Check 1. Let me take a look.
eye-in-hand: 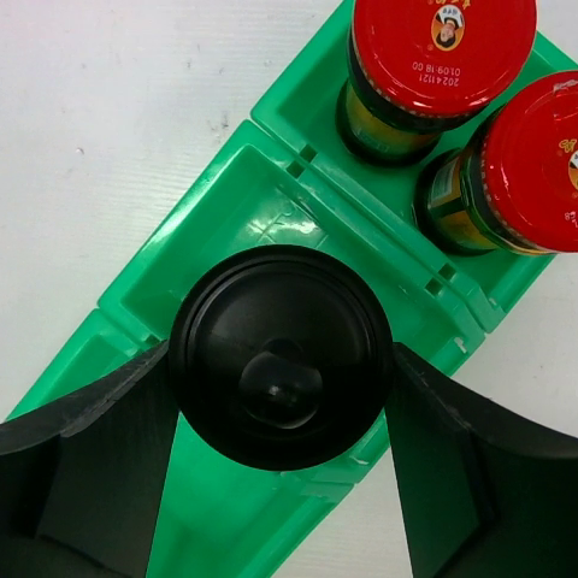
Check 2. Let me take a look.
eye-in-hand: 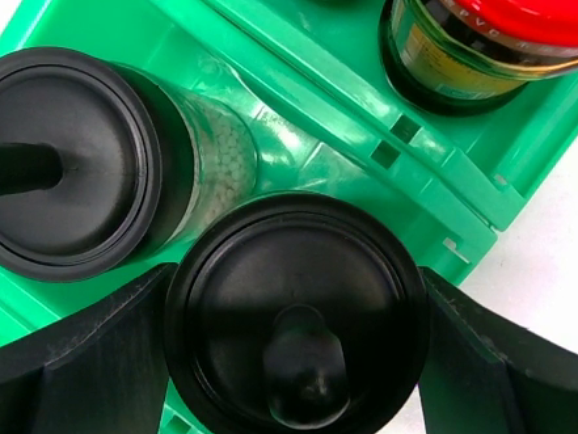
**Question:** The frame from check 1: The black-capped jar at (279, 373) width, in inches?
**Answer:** 2.3

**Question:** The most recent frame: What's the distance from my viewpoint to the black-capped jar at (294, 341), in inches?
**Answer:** 3.6

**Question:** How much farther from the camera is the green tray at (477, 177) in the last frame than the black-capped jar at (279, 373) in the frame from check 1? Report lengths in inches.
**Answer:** 2.9

